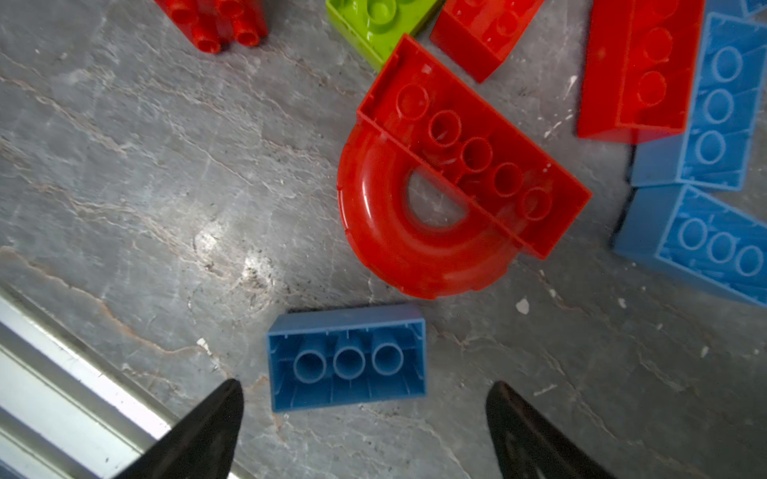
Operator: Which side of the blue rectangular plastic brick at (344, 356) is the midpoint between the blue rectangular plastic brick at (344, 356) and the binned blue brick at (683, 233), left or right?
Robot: right
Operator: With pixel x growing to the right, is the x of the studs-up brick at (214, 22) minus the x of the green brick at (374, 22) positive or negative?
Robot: negative
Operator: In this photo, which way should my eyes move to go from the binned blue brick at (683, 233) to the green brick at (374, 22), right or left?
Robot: left
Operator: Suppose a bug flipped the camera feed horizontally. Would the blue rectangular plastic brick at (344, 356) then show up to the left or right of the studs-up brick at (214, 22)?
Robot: left
